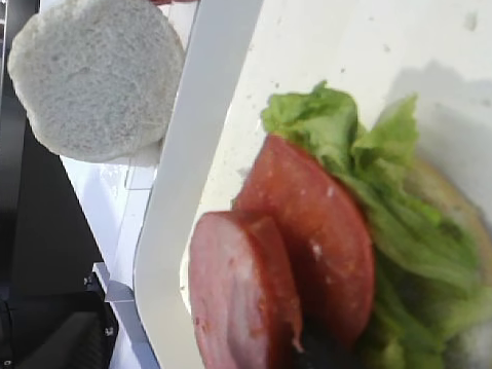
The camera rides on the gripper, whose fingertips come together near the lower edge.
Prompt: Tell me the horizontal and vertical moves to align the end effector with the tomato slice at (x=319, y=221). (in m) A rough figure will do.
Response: Go 0.03 m to the right and 0.03 m up.

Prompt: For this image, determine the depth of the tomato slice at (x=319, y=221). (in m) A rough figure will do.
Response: Roughly 0.12 m from the viewpoint.

